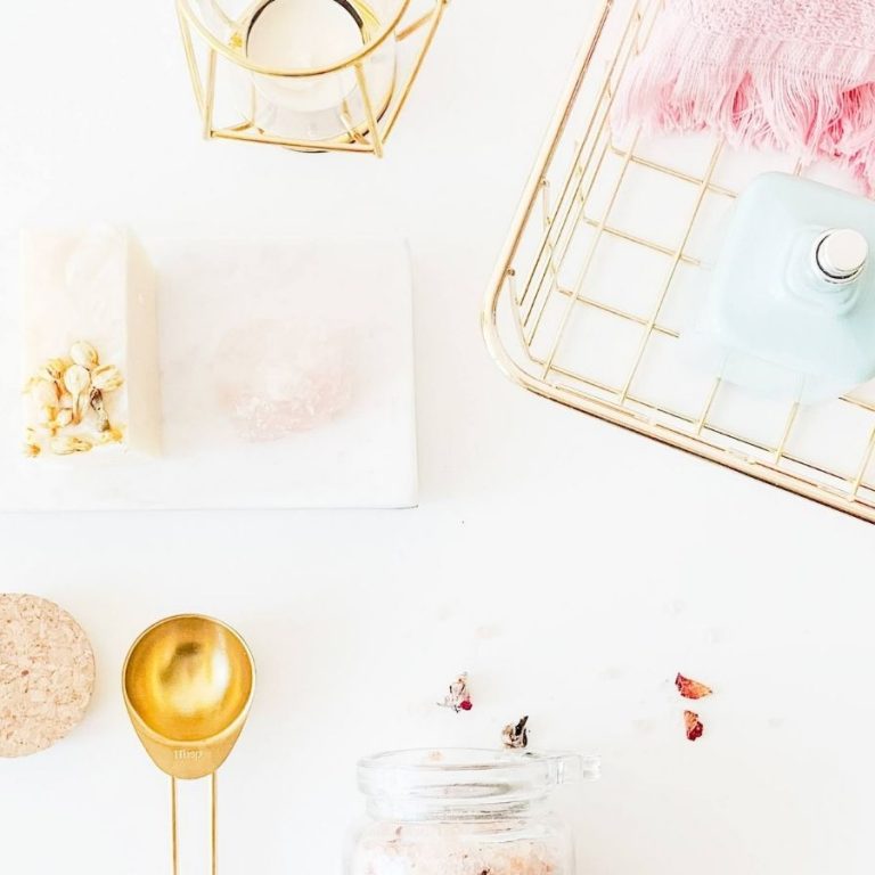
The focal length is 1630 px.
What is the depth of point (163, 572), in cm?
57.2
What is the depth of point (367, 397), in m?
0.562
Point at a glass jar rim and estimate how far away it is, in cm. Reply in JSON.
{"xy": [469, 775], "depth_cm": 50.5}
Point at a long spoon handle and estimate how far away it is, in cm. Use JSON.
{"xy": [211, 823], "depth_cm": 56.2}
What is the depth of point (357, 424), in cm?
56.1
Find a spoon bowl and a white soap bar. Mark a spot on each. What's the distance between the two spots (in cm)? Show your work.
Spoon bowl: pixel (188, 693), depth ≈ 56.3 cm
White soap bar: pixel (98, 318), depth ≈ 51.9 cm
Difference across the image ≈ 12.8 cm
Depth difference = 56.3 - 51.9 = 4.4 cm
Total distance = √(difference across the image² + depth difference²) = √(12.8² + 4.4²) = 13.5 cm
